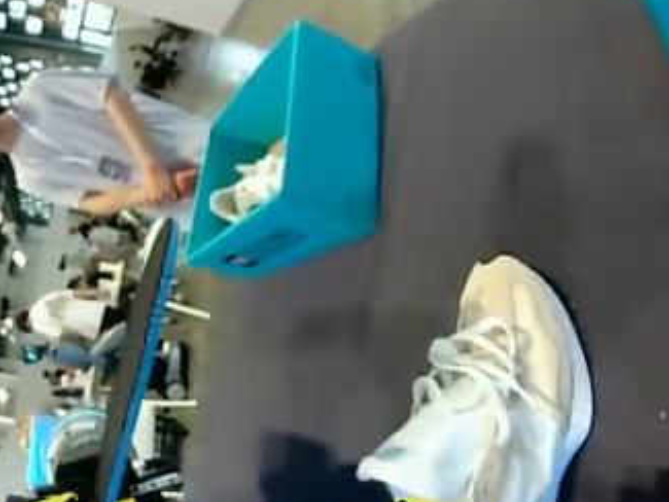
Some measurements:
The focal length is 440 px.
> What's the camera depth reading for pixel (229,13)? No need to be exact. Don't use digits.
five hundred seven centimetres
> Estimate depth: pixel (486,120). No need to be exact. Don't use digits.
forty-three centimetres
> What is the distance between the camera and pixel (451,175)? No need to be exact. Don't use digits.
forty-six centimetres
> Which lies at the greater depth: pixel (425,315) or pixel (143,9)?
pixel (143,9)
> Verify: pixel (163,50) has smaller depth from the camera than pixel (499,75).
no
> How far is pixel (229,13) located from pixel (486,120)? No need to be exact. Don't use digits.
five hundred seventy-four centimetres
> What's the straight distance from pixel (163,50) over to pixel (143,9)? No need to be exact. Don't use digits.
ninety-eight centimetres
